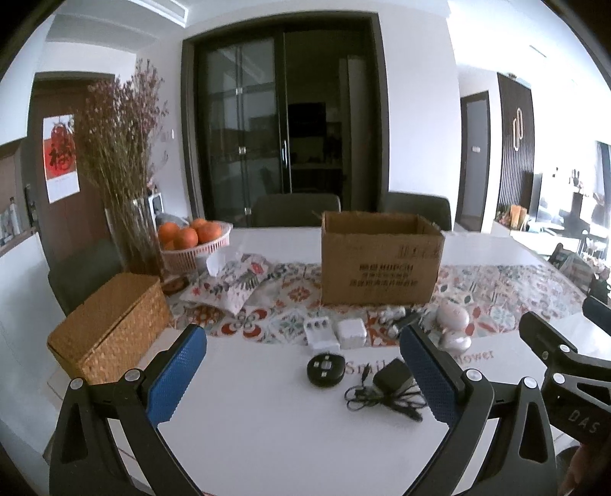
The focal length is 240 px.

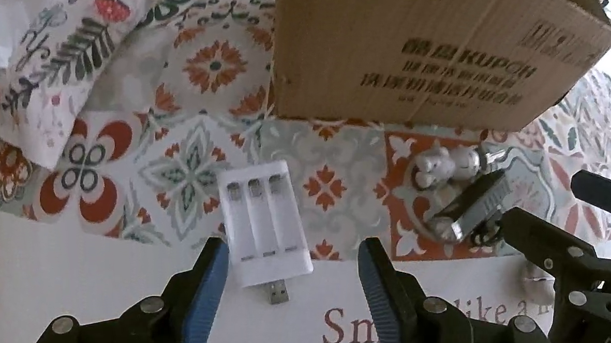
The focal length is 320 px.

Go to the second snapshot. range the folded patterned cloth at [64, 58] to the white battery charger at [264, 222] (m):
0.198
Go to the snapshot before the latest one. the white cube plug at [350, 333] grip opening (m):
0.050
